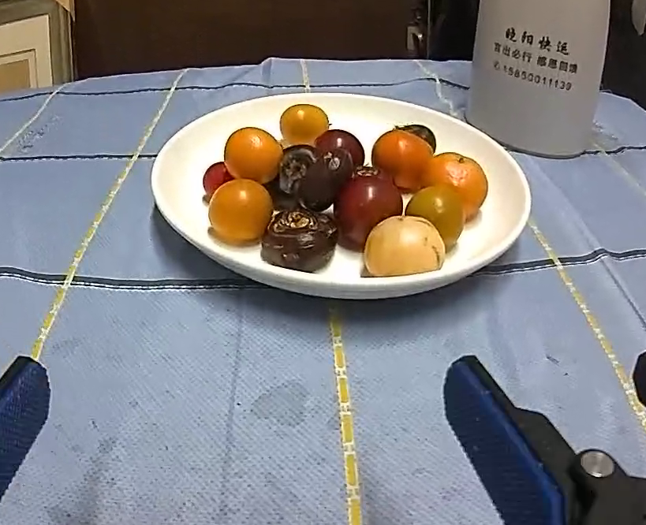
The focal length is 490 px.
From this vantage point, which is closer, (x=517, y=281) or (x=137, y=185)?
(x=517, y=281)

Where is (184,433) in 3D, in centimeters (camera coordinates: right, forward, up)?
(-5.8, 19.6, -7.5)

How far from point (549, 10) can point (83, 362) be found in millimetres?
439

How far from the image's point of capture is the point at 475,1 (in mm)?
1019

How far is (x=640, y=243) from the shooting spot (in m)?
0.321

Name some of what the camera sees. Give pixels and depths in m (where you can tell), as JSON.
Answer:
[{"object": "tall white thermos jug", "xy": [540, 9], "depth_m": 0.353}, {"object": "white plate", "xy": [493, 225]}]

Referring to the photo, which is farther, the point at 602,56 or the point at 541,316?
the point at 602,56

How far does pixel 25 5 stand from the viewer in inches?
34.53

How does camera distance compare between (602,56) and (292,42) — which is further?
(292,42)

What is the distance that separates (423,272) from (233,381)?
0.356 ft

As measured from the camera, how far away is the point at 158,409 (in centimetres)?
20.3

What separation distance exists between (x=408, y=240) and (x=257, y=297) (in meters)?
0.087

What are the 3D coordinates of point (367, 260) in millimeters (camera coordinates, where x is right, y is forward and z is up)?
(24, 258, 1)

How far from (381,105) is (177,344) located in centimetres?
28.4

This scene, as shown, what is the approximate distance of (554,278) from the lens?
28.9 cm

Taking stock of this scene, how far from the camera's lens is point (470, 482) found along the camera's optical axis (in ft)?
0.603

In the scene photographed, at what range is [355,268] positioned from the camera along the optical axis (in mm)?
276

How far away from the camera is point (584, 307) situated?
0.268m
